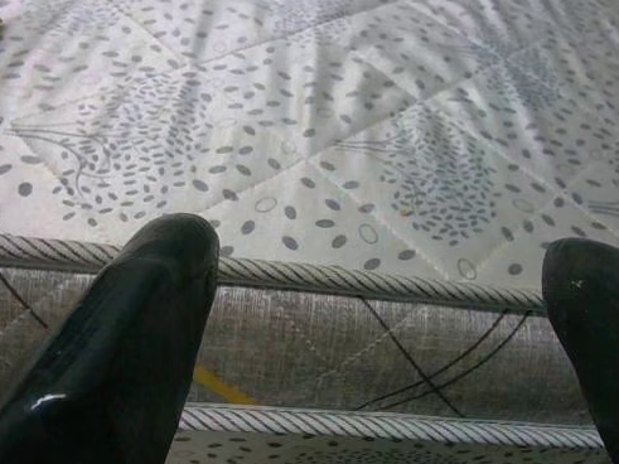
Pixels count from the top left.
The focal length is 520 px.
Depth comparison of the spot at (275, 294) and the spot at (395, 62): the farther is the spot at (395, 62).
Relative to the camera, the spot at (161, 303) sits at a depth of 0.073 m.
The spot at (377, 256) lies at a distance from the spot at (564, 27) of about 0.328 m.
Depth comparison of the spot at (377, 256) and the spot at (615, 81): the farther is the spot at (615, 81).
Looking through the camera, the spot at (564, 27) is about 0.420 m away.
